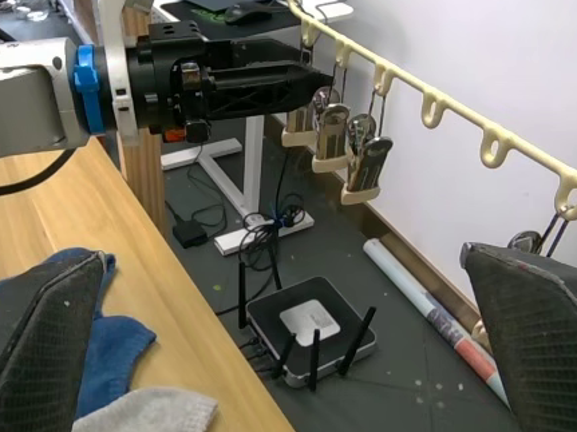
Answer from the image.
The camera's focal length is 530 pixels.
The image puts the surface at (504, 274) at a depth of 9.6 cm.
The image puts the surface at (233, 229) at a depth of 146.6 cm.
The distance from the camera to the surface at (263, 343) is 114.7 cm.
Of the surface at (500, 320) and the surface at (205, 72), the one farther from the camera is the surface at (205, 72).
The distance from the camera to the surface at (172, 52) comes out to 28.2 cm.
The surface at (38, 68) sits 25.5 cm from the camera.
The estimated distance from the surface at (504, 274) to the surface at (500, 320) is 0.8 cm.
